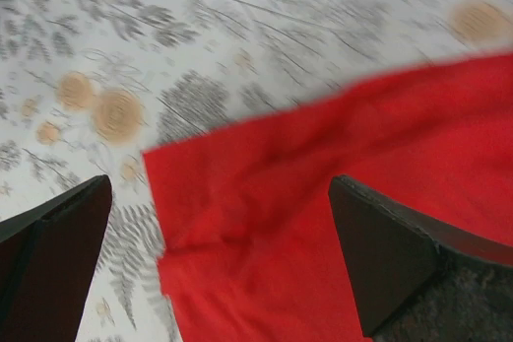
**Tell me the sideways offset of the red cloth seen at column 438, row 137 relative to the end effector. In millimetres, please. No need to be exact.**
right 125 millimeters

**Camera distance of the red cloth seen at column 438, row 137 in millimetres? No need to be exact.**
221 millimeters

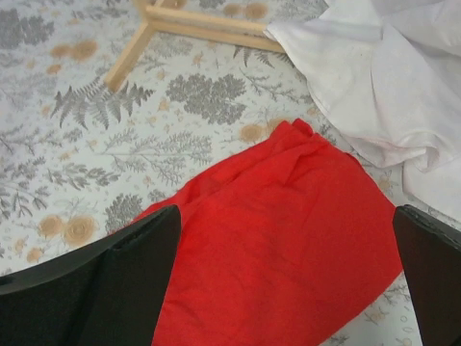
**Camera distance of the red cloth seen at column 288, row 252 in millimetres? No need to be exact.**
423 millimeters

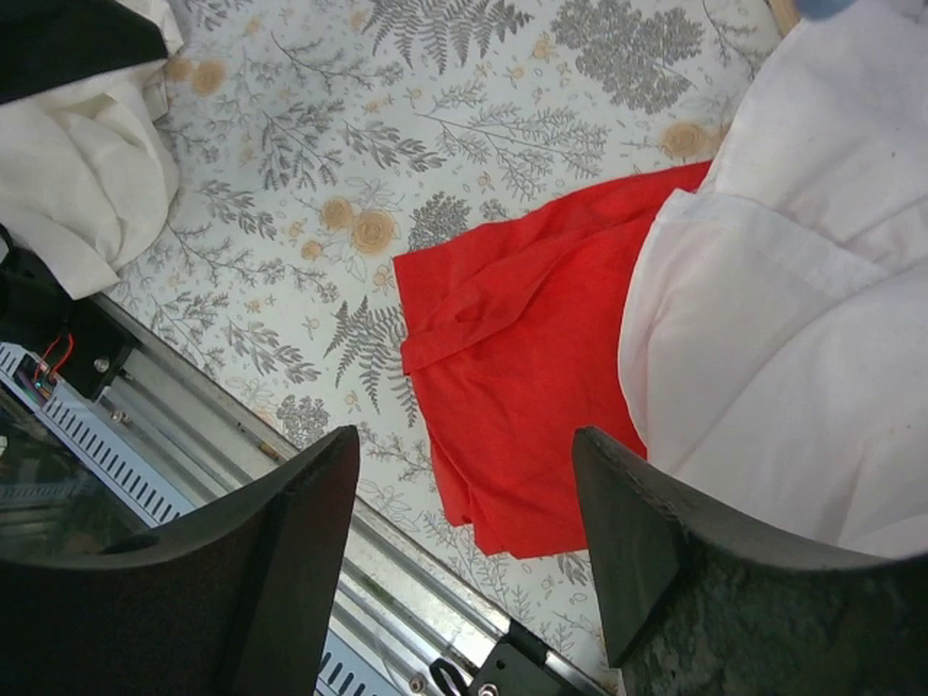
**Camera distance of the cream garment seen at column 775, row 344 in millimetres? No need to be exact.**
330 millimeters

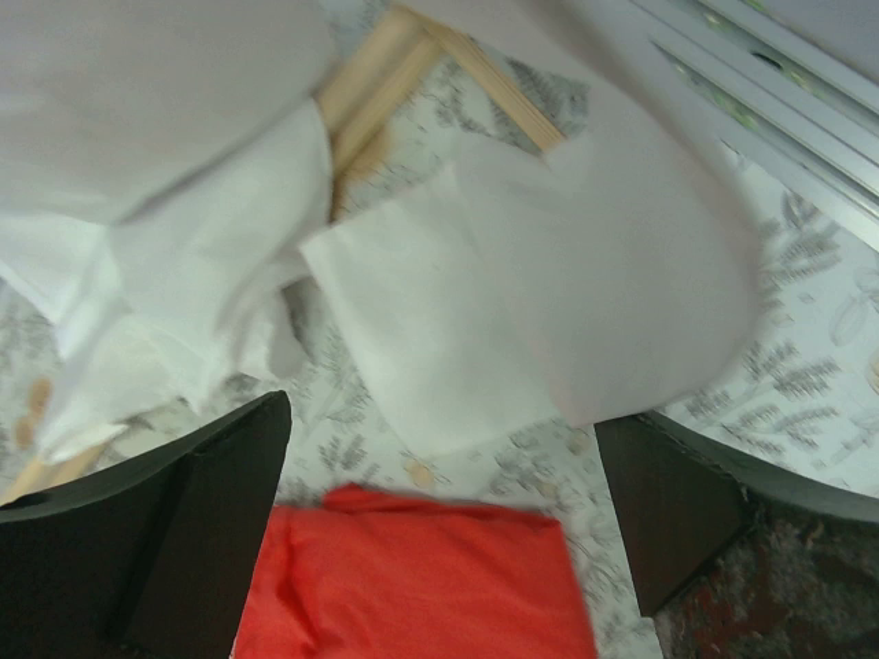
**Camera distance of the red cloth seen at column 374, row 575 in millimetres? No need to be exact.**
295 millimeters

